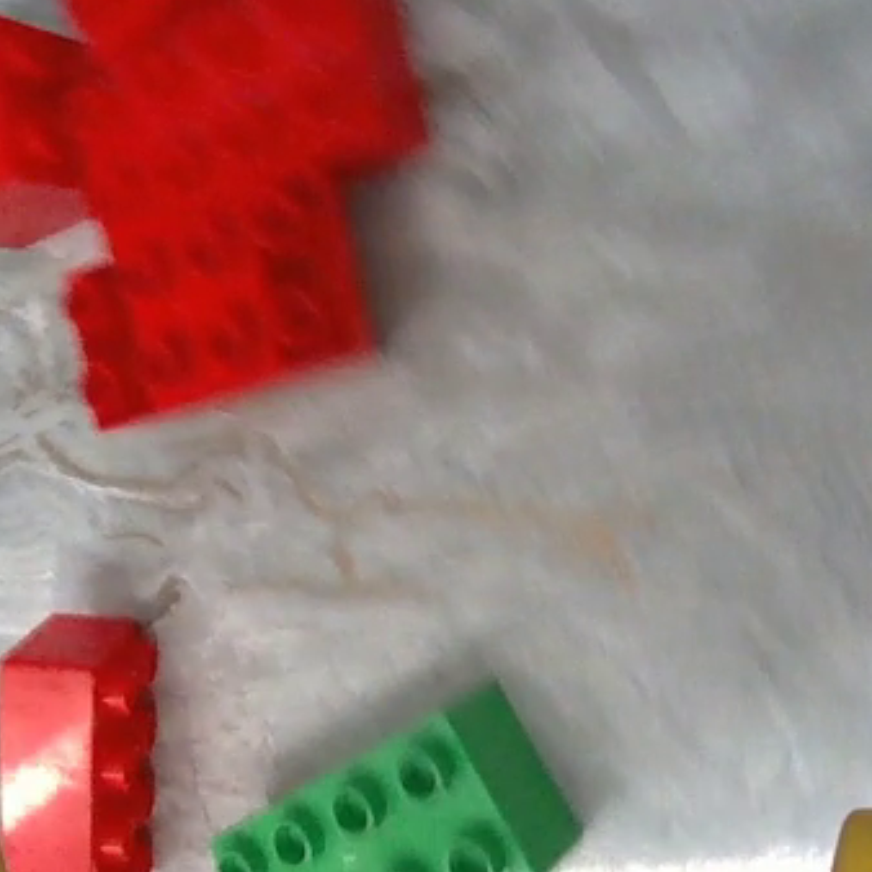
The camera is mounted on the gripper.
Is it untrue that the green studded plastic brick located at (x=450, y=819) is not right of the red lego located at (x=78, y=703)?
yes

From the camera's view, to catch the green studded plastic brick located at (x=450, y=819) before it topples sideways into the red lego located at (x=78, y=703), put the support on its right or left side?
left

